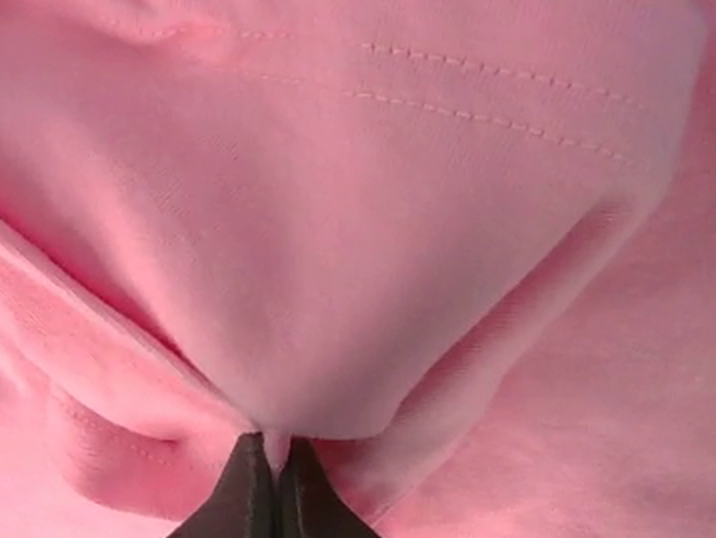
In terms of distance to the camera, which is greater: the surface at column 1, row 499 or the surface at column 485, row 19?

The surface at column 1, row 499.

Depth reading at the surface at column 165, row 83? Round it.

5 inches.

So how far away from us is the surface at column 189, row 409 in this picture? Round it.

5 inches.

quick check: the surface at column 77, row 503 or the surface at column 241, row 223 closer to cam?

The surface at column 241, row 223.

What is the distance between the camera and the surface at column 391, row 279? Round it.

4 inches.

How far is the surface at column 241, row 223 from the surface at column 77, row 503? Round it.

4 inches.

